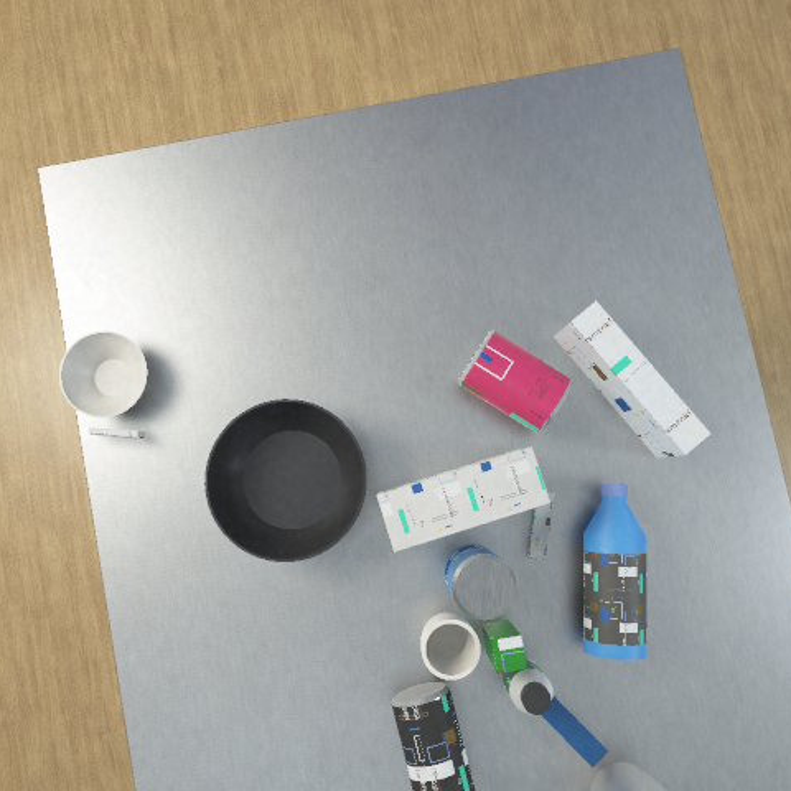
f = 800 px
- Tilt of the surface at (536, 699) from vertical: 90°
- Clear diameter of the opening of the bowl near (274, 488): 17.2 cm
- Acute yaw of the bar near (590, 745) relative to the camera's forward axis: 49°
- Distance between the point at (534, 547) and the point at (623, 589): 10.7 cm
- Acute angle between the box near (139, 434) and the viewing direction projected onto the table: 89°
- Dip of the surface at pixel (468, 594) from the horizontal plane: 0°
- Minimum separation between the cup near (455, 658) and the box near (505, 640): 1.0 cm
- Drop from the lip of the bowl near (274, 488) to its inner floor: 5.6 cm
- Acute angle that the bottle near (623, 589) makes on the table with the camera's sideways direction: 89°
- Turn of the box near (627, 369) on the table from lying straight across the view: 51°
